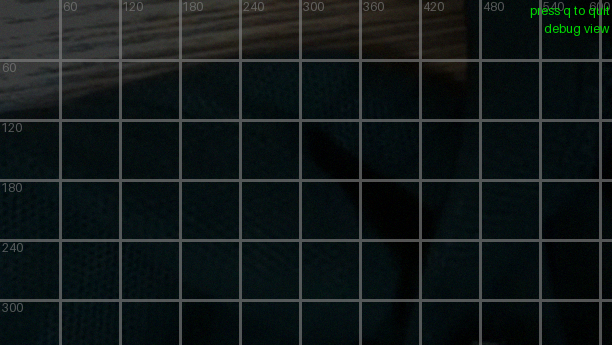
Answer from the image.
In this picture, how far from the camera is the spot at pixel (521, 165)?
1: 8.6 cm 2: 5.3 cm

1

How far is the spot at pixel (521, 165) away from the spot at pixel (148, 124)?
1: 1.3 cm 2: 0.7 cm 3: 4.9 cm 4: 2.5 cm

3

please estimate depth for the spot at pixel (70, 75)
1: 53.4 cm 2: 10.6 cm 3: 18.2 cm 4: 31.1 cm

2

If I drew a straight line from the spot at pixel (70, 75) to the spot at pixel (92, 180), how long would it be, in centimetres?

2.2 cm.

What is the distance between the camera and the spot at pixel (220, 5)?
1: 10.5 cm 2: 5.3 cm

1

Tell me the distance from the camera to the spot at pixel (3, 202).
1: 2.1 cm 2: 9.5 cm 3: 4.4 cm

2

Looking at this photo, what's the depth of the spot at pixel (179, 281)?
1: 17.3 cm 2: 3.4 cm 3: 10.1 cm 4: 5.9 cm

3

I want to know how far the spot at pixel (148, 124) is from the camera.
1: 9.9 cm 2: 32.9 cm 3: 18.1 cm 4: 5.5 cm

1

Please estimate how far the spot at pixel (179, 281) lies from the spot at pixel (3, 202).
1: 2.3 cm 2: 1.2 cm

1

